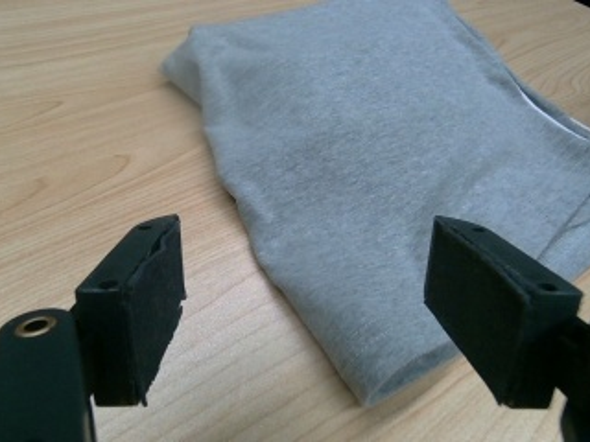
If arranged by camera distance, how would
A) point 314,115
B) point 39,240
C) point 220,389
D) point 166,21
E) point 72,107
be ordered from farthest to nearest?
point 166,21, point 72,107, point 314,115, point 39,240, point 220,389

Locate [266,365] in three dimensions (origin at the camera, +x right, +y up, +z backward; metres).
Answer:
(-0.011, -0.055, -0.152)

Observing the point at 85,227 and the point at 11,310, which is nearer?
the point at 11,310

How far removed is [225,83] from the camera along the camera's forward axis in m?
0.225

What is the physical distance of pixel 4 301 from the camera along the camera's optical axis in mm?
150

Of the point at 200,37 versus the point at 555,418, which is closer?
the point at 555,418

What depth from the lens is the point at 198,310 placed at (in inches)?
6.35

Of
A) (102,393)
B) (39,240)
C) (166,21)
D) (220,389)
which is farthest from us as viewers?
(166,21)

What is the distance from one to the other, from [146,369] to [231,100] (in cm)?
17.8

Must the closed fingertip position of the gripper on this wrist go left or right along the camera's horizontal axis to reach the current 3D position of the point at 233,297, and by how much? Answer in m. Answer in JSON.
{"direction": "left", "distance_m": 0.027}

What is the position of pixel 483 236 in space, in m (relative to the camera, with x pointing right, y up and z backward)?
(0.040, -0.003, -0.088)

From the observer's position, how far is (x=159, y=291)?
0.079 metres

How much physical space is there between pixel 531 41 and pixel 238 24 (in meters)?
0.282

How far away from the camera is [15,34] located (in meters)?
0.267

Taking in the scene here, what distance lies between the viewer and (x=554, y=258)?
207 millimetres

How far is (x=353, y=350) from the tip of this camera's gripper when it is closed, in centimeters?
5.1

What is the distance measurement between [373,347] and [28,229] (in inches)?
6.12

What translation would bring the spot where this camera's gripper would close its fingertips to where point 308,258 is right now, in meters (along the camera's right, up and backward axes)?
(0.005, -0.009, -0.062)

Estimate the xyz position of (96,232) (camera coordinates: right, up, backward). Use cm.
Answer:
(-9.1, -0.5, -17.6)

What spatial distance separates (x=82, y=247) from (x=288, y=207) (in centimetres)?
9.5

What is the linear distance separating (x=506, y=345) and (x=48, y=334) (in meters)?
0.077

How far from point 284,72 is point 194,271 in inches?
4.61

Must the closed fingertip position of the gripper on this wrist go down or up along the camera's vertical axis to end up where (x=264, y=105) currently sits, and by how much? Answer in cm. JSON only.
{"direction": "up", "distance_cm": 6.9}

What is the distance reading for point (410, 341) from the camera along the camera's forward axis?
0.142 metres

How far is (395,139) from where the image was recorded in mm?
212

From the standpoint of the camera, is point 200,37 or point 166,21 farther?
point 166,21

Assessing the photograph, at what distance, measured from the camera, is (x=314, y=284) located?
0.531ft
